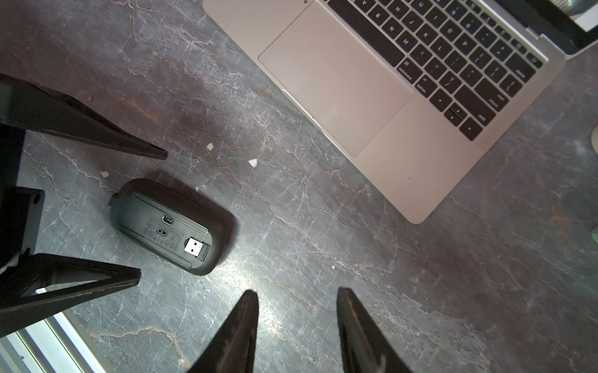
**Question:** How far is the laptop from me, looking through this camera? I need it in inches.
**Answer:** 8.3 in

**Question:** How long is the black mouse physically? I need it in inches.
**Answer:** 4.4 in

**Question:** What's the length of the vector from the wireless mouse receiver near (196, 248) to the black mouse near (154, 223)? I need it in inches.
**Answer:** 1.8 in

